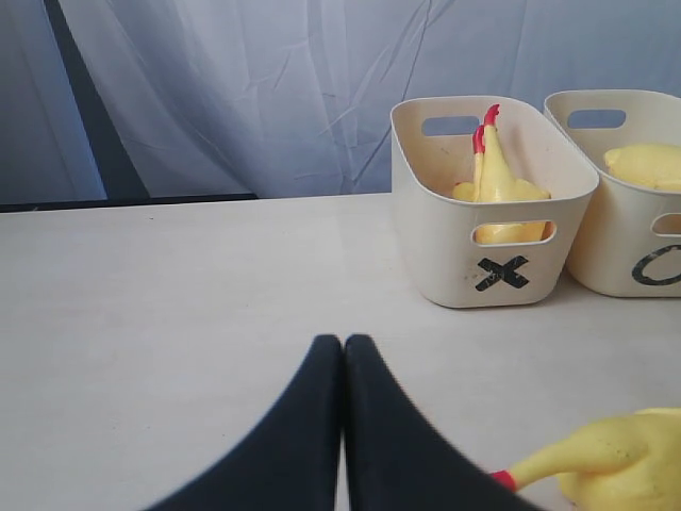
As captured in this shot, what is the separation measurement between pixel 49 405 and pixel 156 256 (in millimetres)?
212

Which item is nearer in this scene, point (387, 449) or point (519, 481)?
point (387, 449)

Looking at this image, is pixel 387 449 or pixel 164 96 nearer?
pixel 387 449

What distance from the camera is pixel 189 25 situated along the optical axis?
765mm

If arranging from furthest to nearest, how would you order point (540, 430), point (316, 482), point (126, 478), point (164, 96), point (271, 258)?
1. point (164, 96)
2. point (271, 258)
3. point (540, 430)
4. point (126, 478)
5. point (316, 482)

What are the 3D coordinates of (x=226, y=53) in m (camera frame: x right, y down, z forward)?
(-0.169, -0.266, 0.787)

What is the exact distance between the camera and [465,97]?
66.2 cm

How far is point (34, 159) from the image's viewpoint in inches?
42.10

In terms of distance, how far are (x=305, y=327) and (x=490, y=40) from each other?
509 mm

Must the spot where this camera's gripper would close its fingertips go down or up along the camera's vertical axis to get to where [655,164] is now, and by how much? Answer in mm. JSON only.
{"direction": "up", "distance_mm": 99}

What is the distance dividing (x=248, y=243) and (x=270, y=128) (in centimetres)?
27.6

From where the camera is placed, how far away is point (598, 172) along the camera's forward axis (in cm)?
50.7

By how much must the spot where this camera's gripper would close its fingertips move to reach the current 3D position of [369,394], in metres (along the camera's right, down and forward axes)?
(0.004, -0.005, -0.031)

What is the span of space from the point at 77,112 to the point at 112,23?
25.8 centimetres

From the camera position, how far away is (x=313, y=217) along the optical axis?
70.1 cm

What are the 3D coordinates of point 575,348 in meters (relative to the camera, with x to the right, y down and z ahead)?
(0.232, 0.114, 0.518)

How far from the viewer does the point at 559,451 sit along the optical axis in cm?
34.5

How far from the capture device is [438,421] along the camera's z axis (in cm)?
45.2

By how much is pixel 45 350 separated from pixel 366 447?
53.4 cm

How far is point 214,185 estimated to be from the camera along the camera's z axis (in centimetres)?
102.2

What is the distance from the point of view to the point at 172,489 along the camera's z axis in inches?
15.96

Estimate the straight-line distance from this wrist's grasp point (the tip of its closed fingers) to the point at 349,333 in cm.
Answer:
41.9

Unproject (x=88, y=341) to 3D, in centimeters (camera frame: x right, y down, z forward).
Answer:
(-24.9, 10.8, 52.5)

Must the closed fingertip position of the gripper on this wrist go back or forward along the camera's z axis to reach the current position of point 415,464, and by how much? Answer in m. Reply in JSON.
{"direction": "back", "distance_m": 0.051}

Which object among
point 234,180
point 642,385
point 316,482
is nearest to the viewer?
point 316,482

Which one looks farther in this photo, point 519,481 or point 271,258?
point 271,258

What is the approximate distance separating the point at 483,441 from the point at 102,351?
0.363 m
